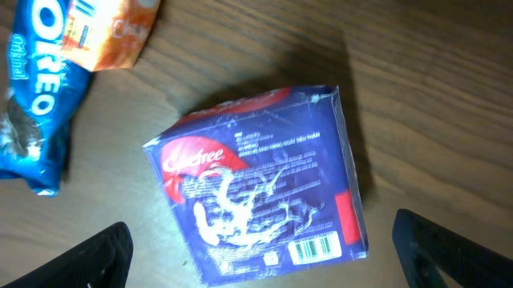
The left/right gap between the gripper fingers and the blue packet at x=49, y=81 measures 15 centimetres to the left.
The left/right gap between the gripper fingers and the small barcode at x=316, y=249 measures 4 centimetres to the right.
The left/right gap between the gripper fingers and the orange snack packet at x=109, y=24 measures 9 centimetres to the left.
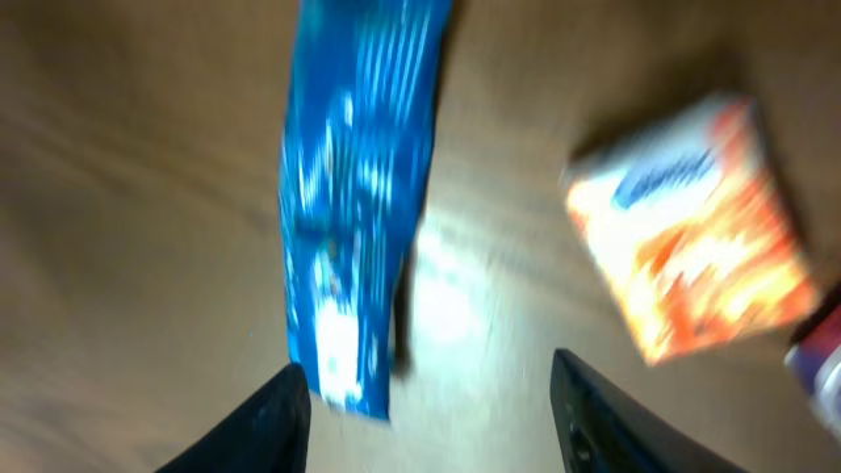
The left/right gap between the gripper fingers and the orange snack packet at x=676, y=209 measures 8 centimetres to the right.
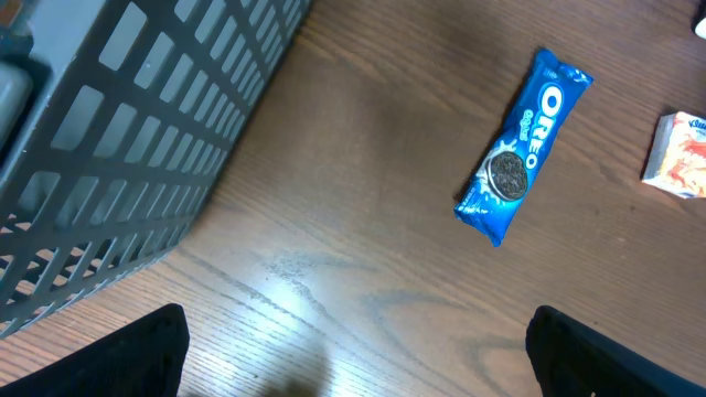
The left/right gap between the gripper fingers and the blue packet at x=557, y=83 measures 20 centimetres to the right.
